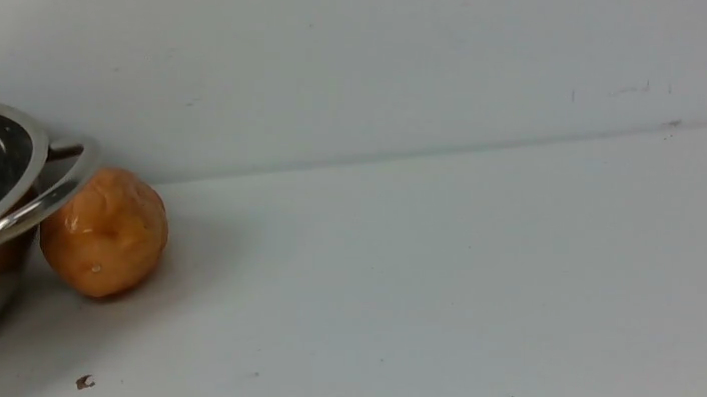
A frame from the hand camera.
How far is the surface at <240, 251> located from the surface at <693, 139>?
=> 285 mm
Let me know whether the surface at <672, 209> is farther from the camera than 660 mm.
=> no
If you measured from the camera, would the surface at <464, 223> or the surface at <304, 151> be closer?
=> the surface at <464, 223>
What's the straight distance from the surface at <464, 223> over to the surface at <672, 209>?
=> 114 mm
